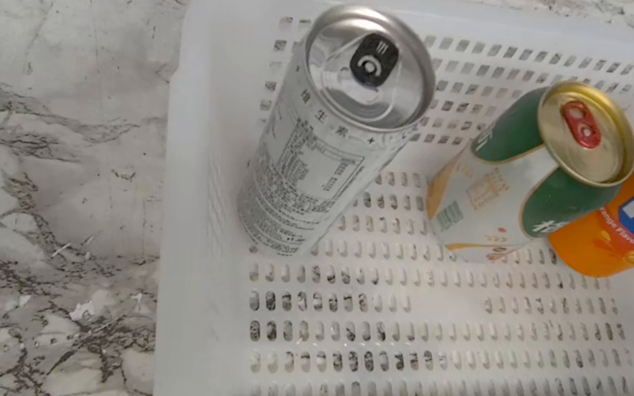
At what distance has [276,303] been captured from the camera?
30.7cm

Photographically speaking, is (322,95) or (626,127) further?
(626,127)

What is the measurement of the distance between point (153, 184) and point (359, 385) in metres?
0.159

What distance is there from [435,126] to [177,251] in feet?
0.695

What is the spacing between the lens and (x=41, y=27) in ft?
1.091

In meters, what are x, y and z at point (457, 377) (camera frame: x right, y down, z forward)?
(0.080, 0.097, 0.323)

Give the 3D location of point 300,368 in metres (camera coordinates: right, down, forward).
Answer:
(-0.010, 0.086, 0.297)

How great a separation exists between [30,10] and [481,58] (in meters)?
0.284

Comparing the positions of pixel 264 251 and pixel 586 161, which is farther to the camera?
pixel 264 251

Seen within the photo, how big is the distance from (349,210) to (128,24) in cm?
18.8

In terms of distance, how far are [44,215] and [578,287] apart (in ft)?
1.102

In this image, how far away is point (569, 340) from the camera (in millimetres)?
355

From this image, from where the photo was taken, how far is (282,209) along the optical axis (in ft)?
0.848

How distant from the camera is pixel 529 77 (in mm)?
337

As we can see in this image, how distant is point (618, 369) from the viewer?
0.358 metres

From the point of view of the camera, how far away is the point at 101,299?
285 mm

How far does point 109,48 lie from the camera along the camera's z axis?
13.45 inches

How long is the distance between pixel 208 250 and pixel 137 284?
10.5cm

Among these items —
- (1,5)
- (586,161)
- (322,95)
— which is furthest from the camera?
(1,5)

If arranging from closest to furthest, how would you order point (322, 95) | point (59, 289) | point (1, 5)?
point (322, 95), point (59, 289), point (1, 5)

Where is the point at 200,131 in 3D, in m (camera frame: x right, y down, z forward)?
(-0.049, -0.026, 0.221)

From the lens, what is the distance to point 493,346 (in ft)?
1.110

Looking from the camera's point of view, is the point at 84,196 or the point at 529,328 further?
the point at 529,328
